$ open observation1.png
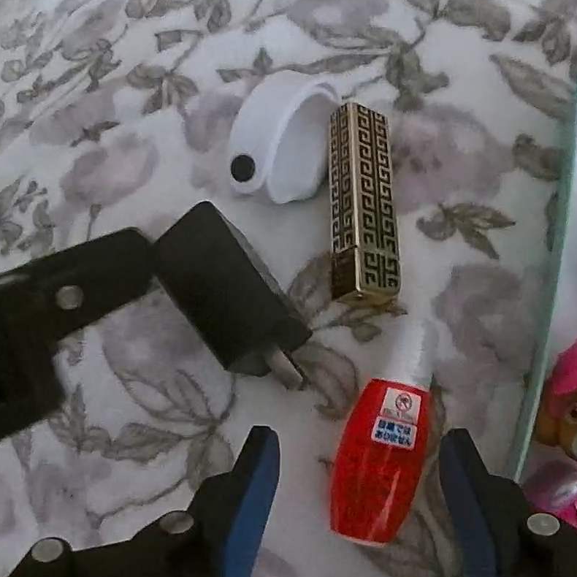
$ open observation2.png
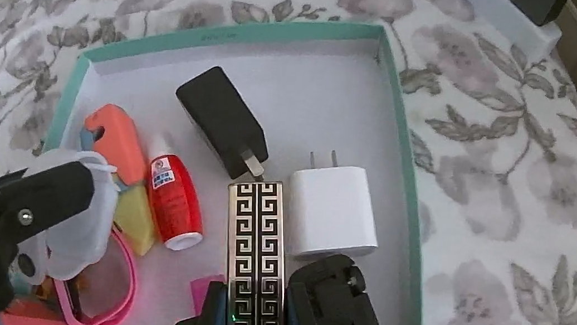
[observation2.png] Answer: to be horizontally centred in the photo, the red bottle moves right.
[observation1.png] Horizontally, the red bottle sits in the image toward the right.
